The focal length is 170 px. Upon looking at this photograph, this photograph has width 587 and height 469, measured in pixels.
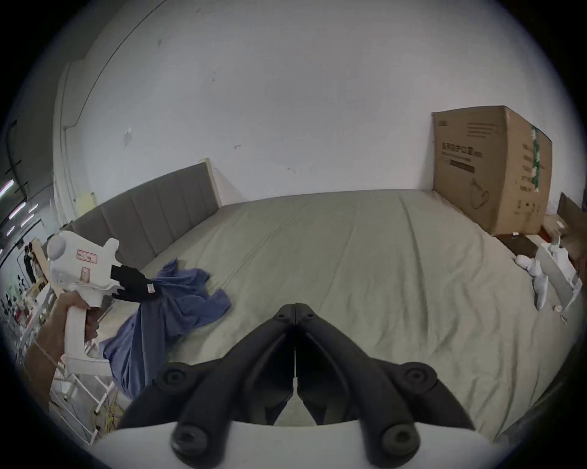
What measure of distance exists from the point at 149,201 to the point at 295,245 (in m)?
0.746

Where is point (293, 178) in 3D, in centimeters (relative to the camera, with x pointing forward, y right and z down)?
(105.7, 0.0, -35.5)

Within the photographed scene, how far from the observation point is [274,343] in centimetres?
7.0

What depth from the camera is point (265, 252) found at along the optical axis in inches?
21.53

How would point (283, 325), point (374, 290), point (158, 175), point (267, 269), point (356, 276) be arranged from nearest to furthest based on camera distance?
point (283, 325) → point (374, 290) → point (356, 276) → point (267, 269) → point (158, 175)

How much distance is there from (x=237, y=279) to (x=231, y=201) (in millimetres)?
923

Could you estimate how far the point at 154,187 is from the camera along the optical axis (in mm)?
677

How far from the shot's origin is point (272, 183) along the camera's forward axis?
3.604 feet

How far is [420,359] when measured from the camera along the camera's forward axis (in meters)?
0.180

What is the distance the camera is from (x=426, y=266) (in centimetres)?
35.4

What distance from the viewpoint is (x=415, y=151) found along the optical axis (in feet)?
2.581

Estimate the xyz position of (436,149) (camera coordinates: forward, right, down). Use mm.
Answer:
(715, 850, -505)

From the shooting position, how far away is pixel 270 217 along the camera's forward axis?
2.662ft

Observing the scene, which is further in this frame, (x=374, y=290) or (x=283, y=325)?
(x=374, y=290)

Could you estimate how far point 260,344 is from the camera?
0.067 m

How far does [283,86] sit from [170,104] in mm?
980

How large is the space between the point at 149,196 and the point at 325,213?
0.859 metres

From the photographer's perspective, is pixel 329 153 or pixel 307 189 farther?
pixel 307 189

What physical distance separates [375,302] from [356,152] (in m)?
0.868

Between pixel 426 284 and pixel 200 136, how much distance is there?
1.473 meters

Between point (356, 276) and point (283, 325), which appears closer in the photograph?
point (283, 325)

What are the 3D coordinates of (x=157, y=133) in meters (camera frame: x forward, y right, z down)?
(1.056, -1.214, -0.907)

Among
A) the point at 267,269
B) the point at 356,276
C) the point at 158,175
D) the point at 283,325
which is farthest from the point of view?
the point at 158,175
